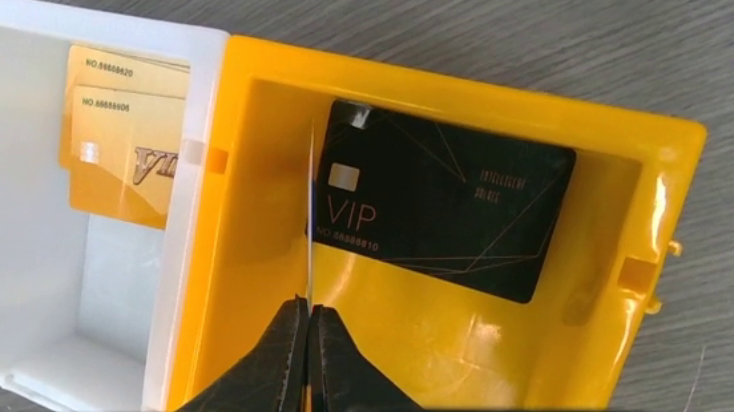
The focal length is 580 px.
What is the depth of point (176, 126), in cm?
22.9
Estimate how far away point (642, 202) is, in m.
0.127
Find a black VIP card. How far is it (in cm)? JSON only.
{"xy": [444, 204], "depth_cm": 20.1}
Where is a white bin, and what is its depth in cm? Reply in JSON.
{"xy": [5, 265], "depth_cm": 24.8}
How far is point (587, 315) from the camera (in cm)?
14.2
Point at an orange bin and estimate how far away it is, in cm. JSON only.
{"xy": [496, 331], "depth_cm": 21.8}
